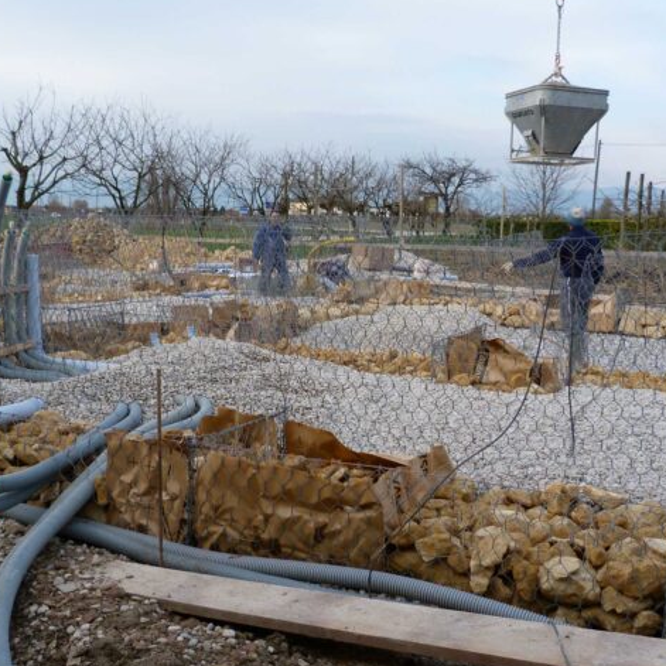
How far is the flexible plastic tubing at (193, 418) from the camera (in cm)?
477.3
